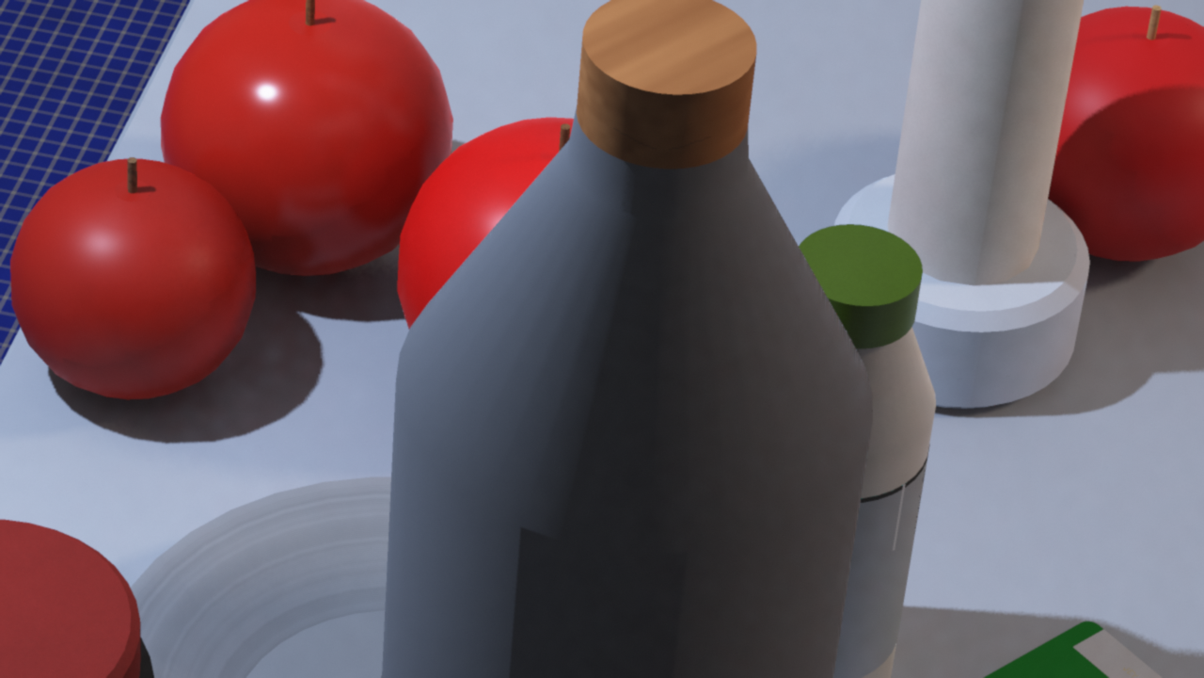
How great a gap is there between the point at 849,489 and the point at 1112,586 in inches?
13.08

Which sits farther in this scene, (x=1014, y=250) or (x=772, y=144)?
(x=772, y=144)

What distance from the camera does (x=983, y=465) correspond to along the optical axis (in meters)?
1.061

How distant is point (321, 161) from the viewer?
1.053 m

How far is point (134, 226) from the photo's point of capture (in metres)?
1.021

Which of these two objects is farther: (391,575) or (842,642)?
(842,642)

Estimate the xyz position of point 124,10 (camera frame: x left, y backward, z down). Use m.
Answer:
(0.295, -2.423, -0.203)

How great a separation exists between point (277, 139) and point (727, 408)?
1.269ft

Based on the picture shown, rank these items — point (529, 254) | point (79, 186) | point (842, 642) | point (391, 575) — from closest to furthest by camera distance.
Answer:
point (529, 254)
point (391, 575)
point (842, 642)
point (79, 186)

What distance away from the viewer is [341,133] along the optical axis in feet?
3.454

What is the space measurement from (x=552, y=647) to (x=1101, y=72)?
435mm

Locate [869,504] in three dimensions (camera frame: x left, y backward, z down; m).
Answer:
(-0.064, -0.934, 0.039)

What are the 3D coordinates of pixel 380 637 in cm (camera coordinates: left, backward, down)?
(5.6, -99.0, 7.5)

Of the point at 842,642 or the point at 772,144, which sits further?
the point at 772,144

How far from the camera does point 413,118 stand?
106.6 centimetres

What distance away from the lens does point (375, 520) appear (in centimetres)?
100.6

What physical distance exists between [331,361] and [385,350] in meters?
0.015

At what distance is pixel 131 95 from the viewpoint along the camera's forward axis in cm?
235.9

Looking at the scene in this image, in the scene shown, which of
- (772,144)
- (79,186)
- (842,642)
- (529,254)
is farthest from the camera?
(772,144)

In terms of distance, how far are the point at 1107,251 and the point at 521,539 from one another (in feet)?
1.483

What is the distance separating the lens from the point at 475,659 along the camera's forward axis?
28.27 inches

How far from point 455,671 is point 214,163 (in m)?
0.361

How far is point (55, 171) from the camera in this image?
90.47 inches
